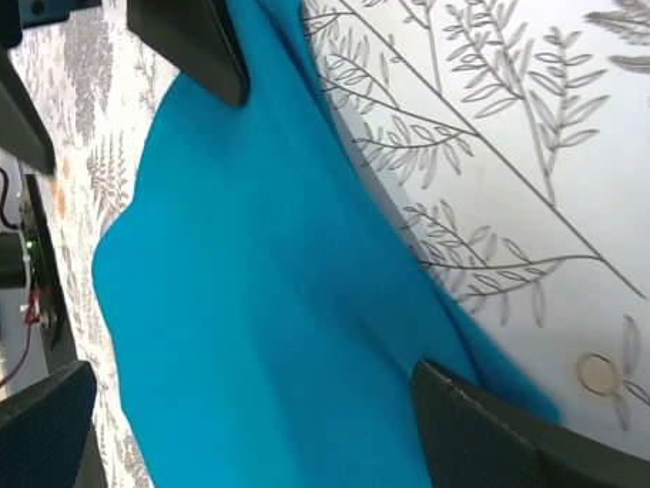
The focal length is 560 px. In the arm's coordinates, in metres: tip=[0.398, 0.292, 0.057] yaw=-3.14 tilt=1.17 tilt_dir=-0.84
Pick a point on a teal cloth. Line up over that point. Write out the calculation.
Teal cloth: pixel (272, 314)
Where the gripper would land: (345, 358)
Offset right in the picture ≈ -0.036 m
Offset up in the picture ≈ 0.009 m
Picture right, in the arm's axes = (cos(yaw), sin(yaw)) = (cos(-3.14), sin(-3.14)) = (-1.000, -0.002)
Picture up, in the arm's axes = (-sin(yaw), cos(yaw)) = (0.002, -1.000)
Move = offset right × picture right + offset up × picture up = -0.036 × (-1.000, -0.002) + 0.009 × (0.002, -1.000) = (0.036, -0.009) m
New position = tip + move = (0.398, 0.292) + (0.036, -0.009) = (0.434, 0.283) m
Length of the move = √(0.036² + (-0.009)²) = 0.037 m
Lined up already (within 0.02 m)? 0.037 ≥ 0.02, so no
